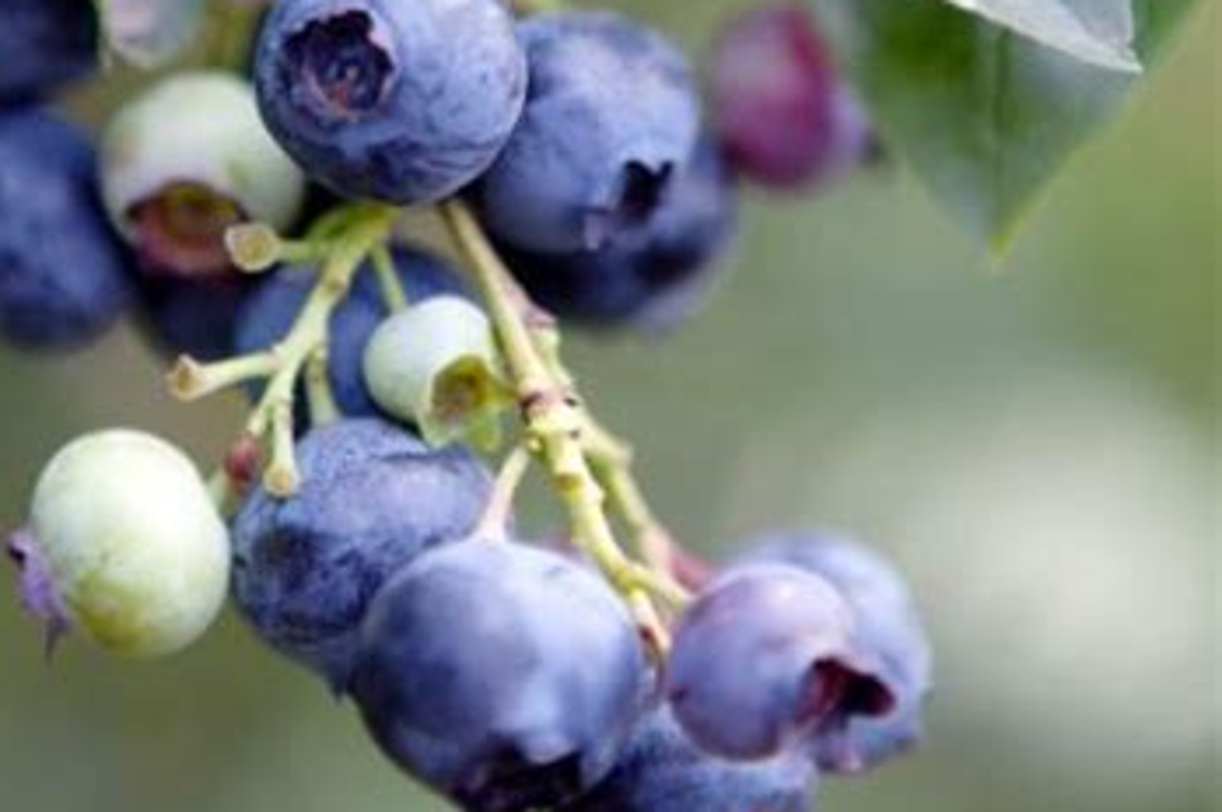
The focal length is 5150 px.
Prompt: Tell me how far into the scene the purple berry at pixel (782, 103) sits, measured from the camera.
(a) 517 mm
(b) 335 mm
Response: b

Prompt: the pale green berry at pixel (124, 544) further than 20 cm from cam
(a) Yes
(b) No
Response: a

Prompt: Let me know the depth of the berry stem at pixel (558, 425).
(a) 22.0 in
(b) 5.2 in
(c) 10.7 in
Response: c

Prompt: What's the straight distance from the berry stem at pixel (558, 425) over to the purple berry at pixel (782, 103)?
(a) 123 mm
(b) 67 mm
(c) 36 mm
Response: b

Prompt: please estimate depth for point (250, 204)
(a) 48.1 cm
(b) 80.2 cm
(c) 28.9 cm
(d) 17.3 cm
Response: c

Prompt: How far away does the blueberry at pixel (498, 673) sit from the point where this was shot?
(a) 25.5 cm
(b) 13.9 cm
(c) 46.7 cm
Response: a

